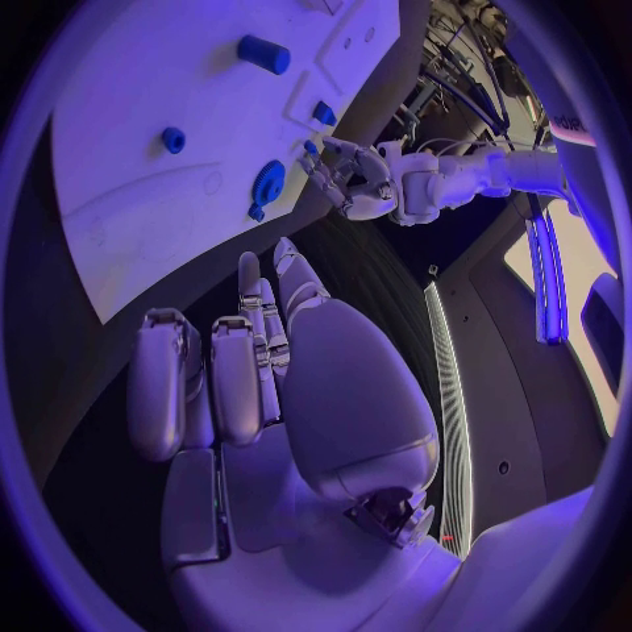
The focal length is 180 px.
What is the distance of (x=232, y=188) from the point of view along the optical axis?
181mm

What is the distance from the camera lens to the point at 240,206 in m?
0.22

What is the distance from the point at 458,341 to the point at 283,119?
2492 mm

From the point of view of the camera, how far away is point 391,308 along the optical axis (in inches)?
58.29

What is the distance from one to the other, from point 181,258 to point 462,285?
3.05m

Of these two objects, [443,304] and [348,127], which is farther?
[443,304]

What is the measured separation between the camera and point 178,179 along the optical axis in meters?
0.11

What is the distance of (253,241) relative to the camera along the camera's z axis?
34.4 cm

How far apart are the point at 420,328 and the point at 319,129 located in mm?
2117

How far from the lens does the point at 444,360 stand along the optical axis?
5.971 feet

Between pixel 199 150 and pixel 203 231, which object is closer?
pixel 199 150

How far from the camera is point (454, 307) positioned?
2.03 meters

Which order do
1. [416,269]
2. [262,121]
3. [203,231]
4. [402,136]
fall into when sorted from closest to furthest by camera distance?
[262,121] → [203,231] → [402,136] → [416,269]

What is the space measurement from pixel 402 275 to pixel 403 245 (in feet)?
2.23

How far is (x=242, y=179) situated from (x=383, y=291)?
4.952ft

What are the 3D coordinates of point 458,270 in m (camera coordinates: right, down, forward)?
(2.357, -0.572, 2.211)

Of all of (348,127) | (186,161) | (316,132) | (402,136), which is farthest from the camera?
(402,136)

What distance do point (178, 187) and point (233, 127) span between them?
0.224ft

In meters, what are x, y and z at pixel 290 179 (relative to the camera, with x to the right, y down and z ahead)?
(-0.039, -0.200, 0.289)

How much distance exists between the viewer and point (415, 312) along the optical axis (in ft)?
6.35

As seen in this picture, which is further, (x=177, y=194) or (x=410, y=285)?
(x=410, y=285)

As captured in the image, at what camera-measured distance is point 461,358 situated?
1.60m

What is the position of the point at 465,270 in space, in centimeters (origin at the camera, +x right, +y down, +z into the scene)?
(237.5, -55.1, 207.9)
